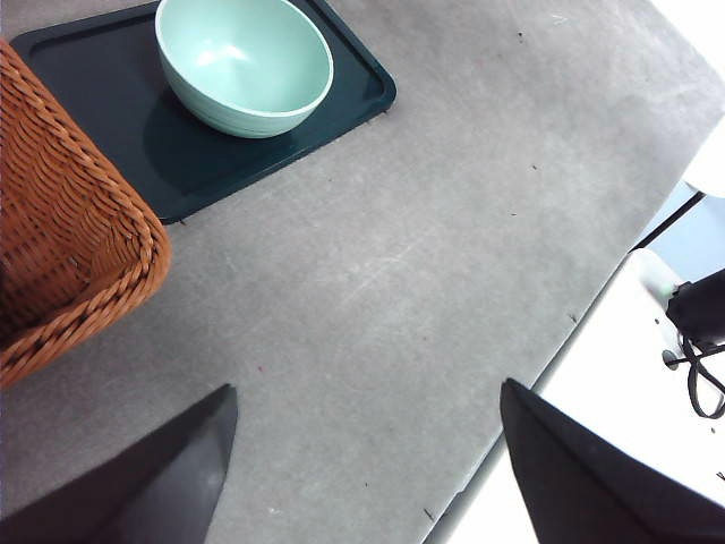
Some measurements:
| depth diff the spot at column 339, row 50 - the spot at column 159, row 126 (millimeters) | 109 |
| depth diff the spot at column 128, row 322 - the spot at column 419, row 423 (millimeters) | -49 |
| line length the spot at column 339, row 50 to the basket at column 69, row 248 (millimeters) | 296 |
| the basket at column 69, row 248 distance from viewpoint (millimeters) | 295 |
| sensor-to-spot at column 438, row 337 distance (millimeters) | 387 |
